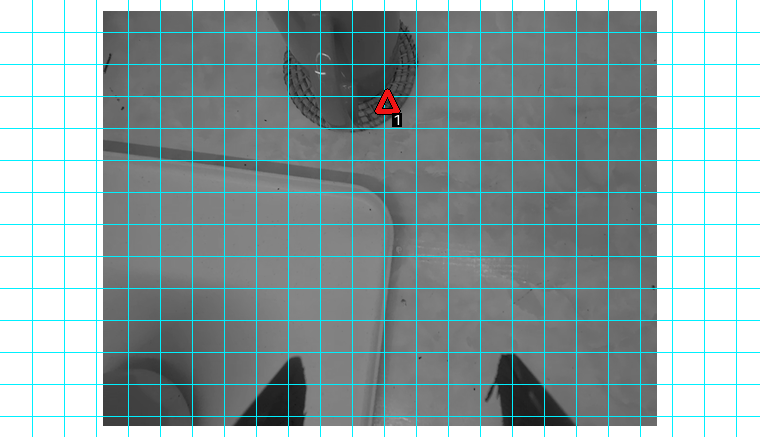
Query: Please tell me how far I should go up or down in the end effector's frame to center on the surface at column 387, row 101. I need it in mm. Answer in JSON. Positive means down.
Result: {"down_mm": -29}
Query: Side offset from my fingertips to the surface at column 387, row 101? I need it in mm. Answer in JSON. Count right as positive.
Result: {"right_mm": -7}
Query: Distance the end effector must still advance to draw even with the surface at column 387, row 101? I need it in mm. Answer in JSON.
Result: {"value_mm": 197}
